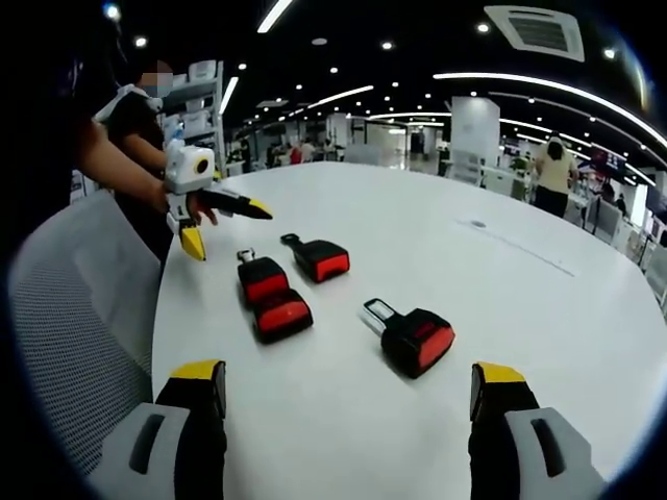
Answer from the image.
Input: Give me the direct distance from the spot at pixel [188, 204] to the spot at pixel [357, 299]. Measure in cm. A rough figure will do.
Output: 27 centimetres.
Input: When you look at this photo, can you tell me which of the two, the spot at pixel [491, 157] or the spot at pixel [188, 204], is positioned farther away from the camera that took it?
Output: The spot at pixel [491, 157].
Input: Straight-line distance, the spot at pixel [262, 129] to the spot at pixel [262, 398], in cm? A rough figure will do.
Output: 651 centimetres.
